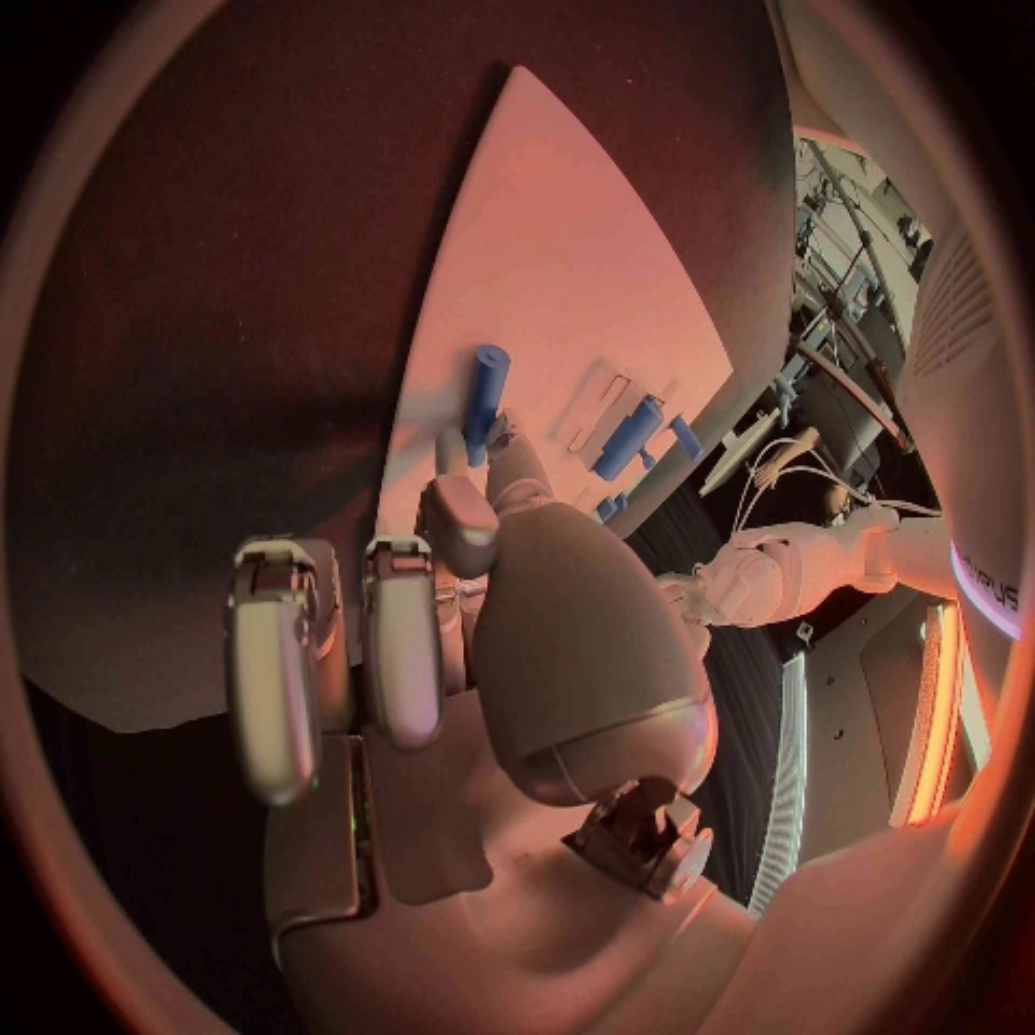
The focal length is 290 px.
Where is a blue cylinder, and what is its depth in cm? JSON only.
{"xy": [630, 436], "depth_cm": 19.5}
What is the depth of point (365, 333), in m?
0.088
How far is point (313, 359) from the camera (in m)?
0.082
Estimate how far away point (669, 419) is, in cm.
27.6
